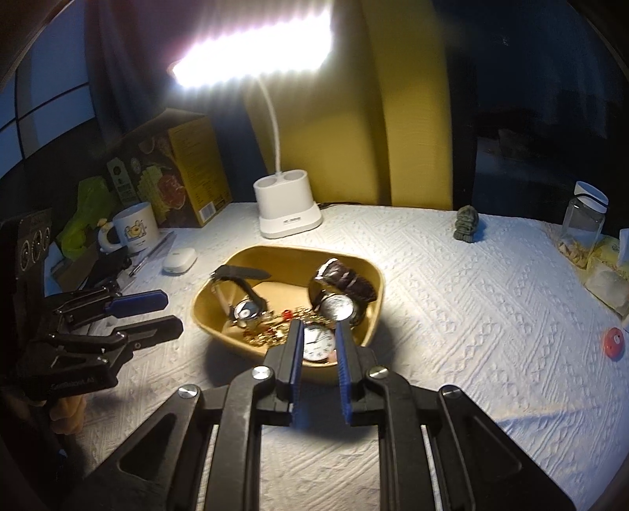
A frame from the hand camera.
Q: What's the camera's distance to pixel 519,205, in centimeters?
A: 32.6 cm
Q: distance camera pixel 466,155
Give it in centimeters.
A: 32.8 cm
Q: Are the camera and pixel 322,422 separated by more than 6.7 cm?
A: yep
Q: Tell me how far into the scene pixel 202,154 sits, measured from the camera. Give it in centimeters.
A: 40.3 cm
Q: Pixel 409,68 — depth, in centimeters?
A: 21.9 cm
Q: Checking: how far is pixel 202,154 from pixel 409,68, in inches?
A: 15.6 in
